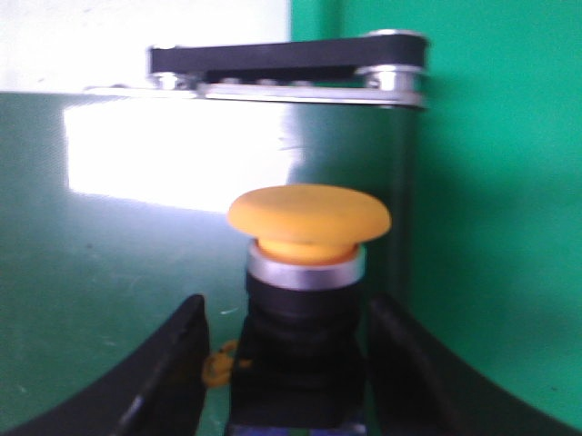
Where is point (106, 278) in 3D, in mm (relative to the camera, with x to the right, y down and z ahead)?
(-70, 27, 174)

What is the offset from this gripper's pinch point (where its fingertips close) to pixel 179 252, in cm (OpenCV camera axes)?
(-4.4, -1.5, 5.5)

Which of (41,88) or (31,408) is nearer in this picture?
(31,408)

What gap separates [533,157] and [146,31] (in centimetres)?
21.2

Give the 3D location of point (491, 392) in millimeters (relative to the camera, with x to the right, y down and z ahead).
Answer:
(33, 30, 73)

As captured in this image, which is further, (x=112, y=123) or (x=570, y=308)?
(x=570, y=308)

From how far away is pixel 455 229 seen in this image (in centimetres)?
23.1

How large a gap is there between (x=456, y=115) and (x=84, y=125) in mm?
173

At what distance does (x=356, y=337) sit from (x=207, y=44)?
0.566ft

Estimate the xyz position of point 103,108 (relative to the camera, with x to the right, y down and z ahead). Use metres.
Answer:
(-0.070, -0.038, 0.172)

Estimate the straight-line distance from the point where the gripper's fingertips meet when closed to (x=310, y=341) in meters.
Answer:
0.012

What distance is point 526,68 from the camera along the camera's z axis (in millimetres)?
225

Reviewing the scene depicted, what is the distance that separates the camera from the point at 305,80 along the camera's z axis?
17.9cm

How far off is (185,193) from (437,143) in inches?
5.23

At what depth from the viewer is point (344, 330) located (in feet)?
0.353

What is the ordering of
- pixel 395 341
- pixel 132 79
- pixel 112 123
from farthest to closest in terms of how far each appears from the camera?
pixel 132 79, pixel 112 123, pixel 395 341

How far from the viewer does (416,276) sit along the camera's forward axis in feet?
0.763

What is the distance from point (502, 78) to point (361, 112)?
0.347ft

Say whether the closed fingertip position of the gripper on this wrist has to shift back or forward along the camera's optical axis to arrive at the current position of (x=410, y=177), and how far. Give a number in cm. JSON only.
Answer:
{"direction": "forward", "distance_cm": 5.1}

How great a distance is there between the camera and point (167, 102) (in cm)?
17.1

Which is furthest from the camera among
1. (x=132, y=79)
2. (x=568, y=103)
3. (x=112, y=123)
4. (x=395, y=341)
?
(x=132, y=79)

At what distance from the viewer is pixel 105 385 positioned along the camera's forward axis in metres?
0.075

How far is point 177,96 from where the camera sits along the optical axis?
172 mm

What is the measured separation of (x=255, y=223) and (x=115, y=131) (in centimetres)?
9.6

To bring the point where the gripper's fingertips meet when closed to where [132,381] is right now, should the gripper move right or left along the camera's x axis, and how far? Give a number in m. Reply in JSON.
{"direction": "left", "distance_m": 0.029}

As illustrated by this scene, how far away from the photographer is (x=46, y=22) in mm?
249

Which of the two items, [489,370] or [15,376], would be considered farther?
[489,370]
